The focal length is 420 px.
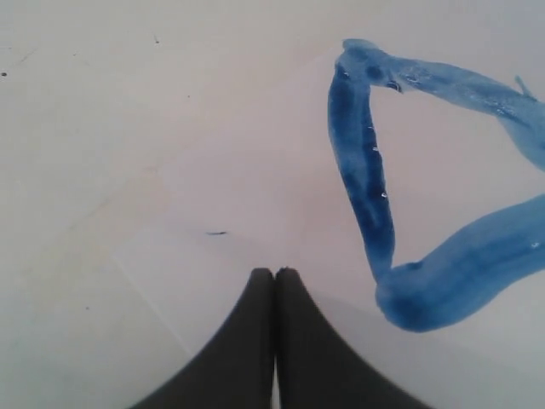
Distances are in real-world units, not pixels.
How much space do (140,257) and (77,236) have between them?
0.087 feet

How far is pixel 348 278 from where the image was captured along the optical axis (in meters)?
0.145

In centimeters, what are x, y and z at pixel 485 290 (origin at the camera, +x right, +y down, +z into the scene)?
(7.2, 3.5, 14.1)

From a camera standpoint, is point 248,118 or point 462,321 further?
point 248,118

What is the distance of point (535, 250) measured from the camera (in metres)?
0.148

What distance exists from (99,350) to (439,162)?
14.2 centimetres

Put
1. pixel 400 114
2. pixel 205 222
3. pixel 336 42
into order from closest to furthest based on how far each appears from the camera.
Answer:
pixel 205 222 < pixel 400 114 < pixel 336 42

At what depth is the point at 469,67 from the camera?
19.7 cm

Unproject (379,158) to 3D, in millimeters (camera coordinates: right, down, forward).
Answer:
(44, -11, 171)

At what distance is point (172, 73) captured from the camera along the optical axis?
0.656ft

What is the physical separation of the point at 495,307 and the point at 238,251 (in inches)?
3.45

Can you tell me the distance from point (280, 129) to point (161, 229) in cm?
6.5

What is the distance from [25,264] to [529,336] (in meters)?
0.172

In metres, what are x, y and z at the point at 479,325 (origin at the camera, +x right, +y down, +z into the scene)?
(0.067, 0.044, 0.135)

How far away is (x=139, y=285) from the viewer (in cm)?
14.8

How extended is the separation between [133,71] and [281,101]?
0.073 metres

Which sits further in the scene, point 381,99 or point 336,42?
point 336,42

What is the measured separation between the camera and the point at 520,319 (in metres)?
0.135

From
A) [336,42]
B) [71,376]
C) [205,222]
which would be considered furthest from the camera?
[336,42]

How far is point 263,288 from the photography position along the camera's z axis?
0.100 meters

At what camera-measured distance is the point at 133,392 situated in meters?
0.131

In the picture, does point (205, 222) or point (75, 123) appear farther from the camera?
point (75, 123)

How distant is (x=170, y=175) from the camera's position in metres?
0.171
